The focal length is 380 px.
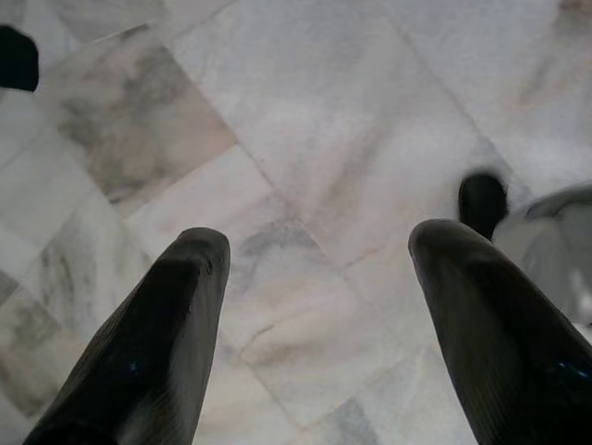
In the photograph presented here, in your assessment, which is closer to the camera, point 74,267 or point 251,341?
point 251,341

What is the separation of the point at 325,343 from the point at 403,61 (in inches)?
19.31

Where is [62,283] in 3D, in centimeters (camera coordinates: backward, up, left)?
(-85.3, -13.7, 52.5)

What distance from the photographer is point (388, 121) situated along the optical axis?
0.605 m

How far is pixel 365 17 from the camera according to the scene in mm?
596

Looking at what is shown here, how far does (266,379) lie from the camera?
719mm

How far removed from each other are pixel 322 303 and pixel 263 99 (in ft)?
1.221

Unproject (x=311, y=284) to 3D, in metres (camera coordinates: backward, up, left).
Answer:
(-0.671, -0.110, -0.029)

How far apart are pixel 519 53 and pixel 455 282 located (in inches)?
24.48

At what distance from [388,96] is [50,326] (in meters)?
0.891

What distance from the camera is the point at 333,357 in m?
0.678

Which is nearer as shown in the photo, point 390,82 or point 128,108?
point 390,82

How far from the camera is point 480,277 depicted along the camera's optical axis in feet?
0.231

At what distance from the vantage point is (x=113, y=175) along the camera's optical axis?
76.3 centimetres

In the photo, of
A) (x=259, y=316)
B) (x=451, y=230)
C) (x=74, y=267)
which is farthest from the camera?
(x=74, y=267)

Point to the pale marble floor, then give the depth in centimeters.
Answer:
(305,128), 64.1 centimeters

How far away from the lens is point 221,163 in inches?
27.08

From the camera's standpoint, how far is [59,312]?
0.869 m
